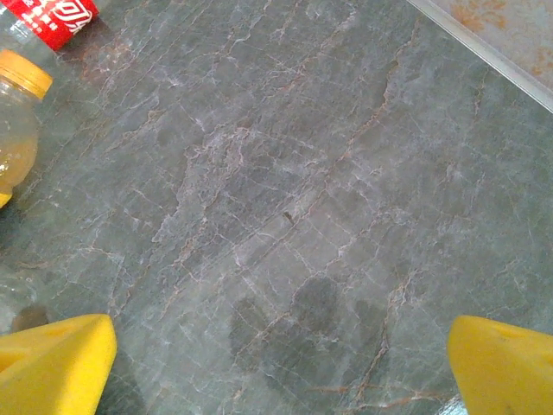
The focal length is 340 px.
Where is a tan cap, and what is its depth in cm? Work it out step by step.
Location: (15, 68)
Opposite edges: (16, 84), (29, 61)
Size in pixels = sqrt((29 - 16)^2 + (84 - 61)^2) = 26 px
Physical size: about 1.6 cm
Distance from the camera = focal length * physical size / size in pixels = 340 * 1.6 / 26 = 20.9 cm
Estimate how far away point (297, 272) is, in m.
0.203
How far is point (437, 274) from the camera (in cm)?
19.5
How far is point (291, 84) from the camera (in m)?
0.236
